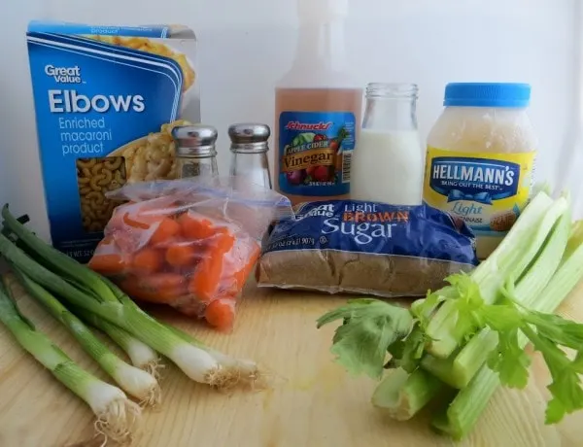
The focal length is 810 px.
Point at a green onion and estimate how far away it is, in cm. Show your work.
Position in the image: (96, 348)
Opposite edges: (17, 272), (158, 402)
Span in the image = sqrt((158 - 17)^2 + (402 - 272)^2) = 192 px
Real span: about 14.3 cm
Depth = focal length * real span / span in the image = 810 * 14.3 / 192 = 60.3 cm
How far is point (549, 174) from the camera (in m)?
0.947
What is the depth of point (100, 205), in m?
0.799
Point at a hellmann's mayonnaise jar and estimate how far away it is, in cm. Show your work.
Position in the image: (482, 158)
Opposite edges: (478, 256), (486, 85)
Span in the image = sqrt((486 - 478)^2 + (256 - 85)^2) = 171 px
Real span: about 16.3 cm
Depth = focal length * real span / span in the image = 810 * 16.3 / 171 = 77.2 cm
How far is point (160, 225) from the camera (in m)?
0.705
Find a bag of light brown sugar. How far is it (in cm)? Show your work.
Position in the image: (365, 249)
Opposite edges: (262, 253), (474, 247)
Span in the image = sqrt((474 - 262)^2 + (253 - 247)^2) = 212 px
Real span: about 19.3 cm
Depth = focal length * real span / span in the image = 810 * 19.3 / 212 = 73.7 cm
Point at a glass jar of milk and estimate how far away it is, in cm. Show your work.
Position in the image: (389, 148)
Opposite edges: (386, 202), (392, 84)
Span in the image = sqrt((392 - 386)^2 + (202 - 84)^2) = 118 px
Real span: about 12.1 cm
Depth = focal length * real span / span in the image = 810 * 12.1 / 118 = 83.1 cm
